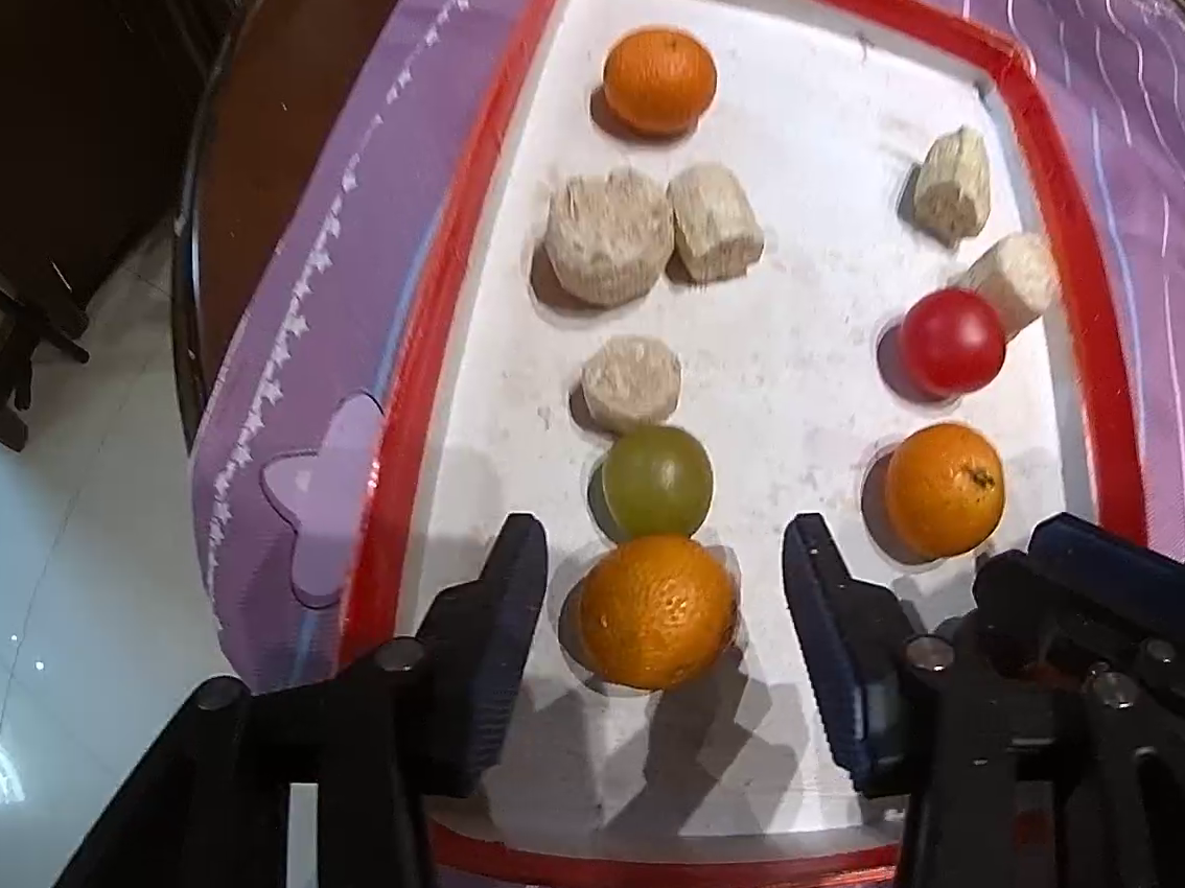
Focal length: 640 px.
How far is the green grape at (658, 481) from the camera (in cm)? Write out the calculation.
Real span ≈ 2.5 cm
Endpoints: (602, 484), (712, 479)
Span in the image = √((712 − 602)² + (484 − 479)²) = 110 px
Depth = focal length × real span ÷ span in the image = 640 × 2.5 ÷ 110 = 14.5 cm
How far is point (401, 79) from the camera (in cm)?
20.0
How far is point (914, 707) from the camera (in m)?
0.069
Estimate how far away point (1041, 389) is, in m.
0.198
